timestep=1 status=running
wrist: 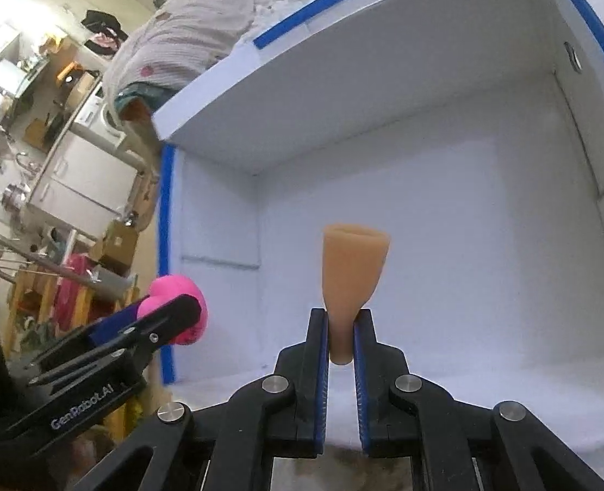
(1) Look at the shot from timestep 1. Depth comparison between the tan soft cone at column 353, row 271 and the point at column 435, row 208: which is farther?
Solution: point at column 435, row 208
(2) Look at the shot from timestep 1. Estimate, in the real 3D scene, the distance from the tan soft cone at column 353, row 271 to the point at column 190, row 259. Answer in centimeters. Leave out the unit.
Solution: 22
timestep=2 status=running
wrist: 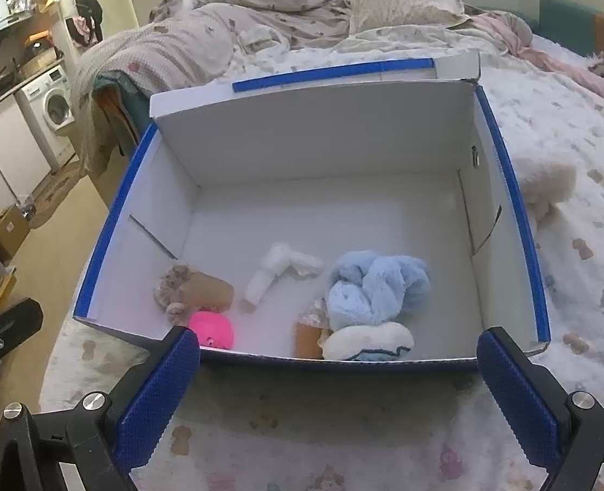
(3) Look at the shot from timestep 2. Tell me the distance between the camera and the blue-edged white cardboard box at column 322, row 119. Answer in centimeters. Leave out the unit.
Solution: 31
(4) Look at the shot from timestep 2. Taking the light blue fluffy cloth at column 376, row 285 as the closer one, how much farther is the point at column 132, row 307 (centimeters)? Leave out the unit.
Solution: 6
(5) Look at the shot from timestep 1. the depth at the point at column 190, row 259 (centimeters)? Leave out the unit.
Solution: 29
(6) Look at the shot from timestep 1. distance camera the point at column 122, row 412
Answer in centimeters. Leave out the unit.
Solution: 123
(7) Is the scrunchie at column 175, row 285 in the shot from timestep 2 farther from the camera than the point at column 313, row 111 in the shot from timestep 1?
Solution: Yes.
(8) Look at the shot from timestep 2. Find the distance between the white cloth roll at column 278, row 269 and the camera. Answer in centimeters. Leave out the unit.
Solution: 34
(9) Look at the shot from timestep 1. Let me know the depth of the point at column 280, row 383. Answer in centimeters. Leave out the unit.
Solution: 8
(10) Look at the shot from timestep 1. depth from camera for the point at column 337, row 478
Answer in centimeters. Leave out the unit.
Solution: 23
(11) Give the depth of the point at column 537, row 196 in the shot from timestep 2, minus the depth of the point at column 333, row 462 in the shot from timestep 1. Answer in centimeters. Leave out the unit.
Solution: 5
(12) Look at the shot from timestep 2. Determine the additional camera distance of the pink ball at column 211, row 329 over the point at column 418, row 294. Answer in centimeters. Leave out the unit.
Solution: 4
